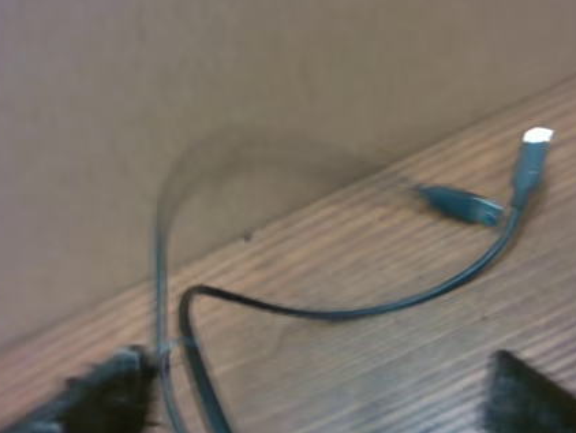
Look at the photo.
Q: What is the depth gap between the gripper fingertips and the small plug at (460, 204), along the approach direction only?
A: The small plug at (460, 204): 0.154 m.
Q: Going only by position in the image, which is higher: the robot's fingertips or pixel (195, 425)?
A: The robot's fingertips are higher in the image.
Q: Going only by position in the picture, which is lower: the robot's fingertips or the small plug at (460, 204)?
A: In the picture, the robot's fingertips appear lower than the small plug at (460, 204).
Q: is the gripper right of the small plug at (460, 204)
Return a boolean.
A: false
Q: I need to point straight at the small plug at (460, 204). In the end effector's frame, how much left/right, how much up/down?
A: Go 0.073 m to the right and 0.029 m down.
